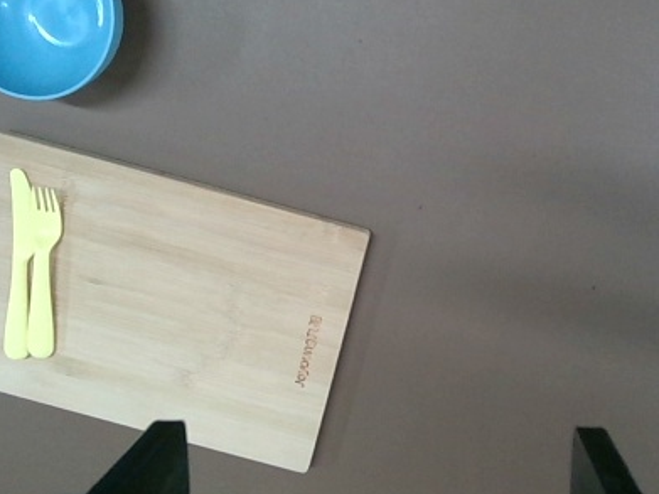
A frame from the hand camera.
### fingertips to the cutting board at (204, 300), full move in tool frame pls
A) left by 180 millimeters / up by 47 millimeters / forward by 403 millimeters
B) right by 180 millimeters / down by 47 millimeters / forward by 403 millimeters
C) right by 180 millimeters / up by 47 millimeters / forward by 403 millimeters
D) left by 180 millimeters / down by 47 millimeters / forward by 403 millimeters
D)

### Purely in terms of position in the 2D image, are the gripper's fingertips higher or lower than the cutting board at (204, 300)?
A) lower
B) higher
A)

